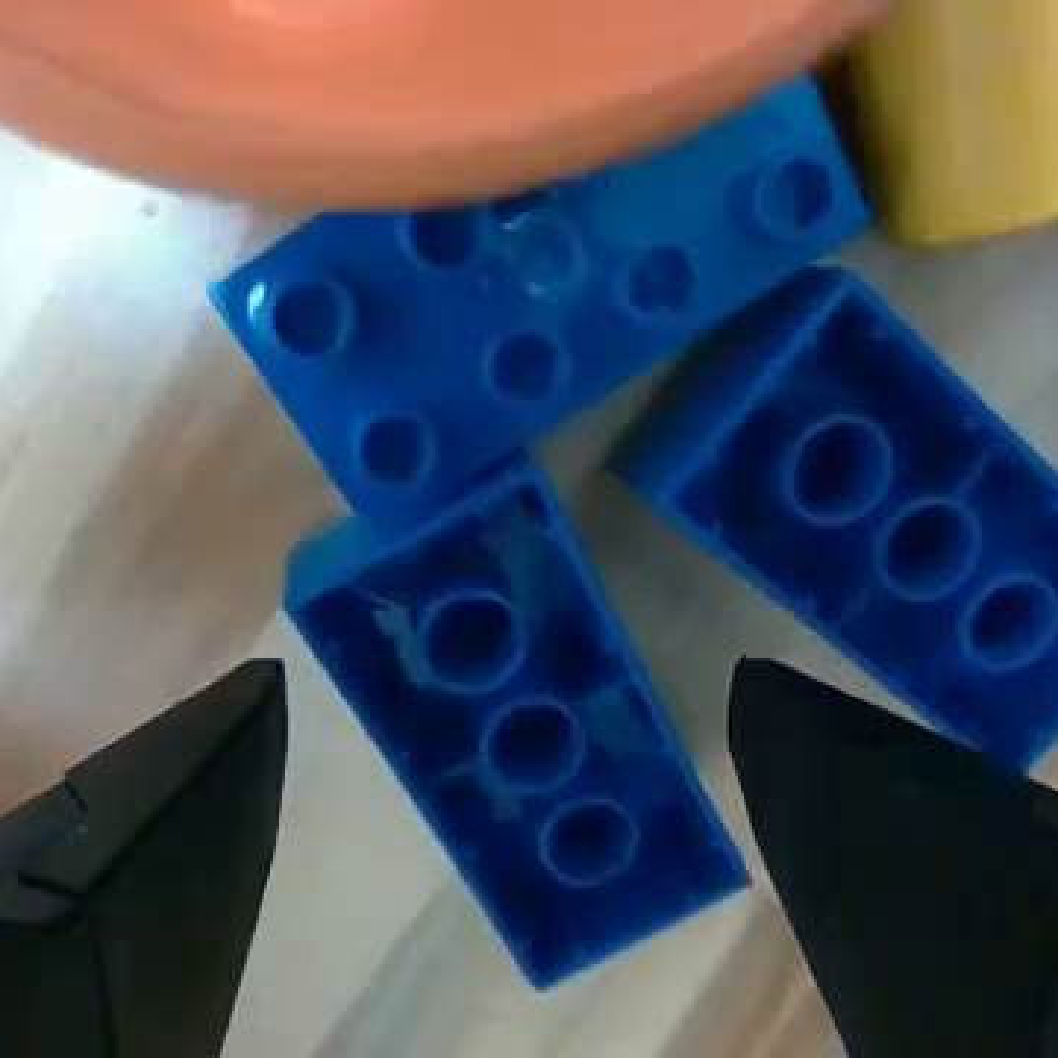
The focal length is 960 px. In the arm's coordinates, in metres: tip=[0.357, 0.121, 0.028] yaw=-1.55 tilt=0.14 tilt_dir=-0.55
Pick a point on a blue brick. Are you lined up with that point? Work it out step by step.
Blue brick: pixel (524, 733)
Where the gripper would land: (513, 703)
Offset right in the image ≈ 0.002 m
Offset up in the image ≈ -0.004 m
Image right, in the arm's axes = (cos(yaw), sin(yaw)) = (cos(-1.55), sin(-1.55)) = (0.021, -1.000)
Image up, in the arm's axes = (-sin(yaw), cos(yaw)) = (1.000, 0.021)
Move = offset right × image right + offset up × image up = 0.002 × (0.021, -1.000) + (-0.004) × (1.000, 0.021) = (-0.004, -0.002) m
Goal = tip + move = (0.357, 0.121) + (-0.004, -0.002) = (0.353, 0.119) m
Distance to move = √((-0.004)² + (-0.002)²) = 0.004 m
Lined up (within 0.02 m)? 0.004 < 0.02, so yes
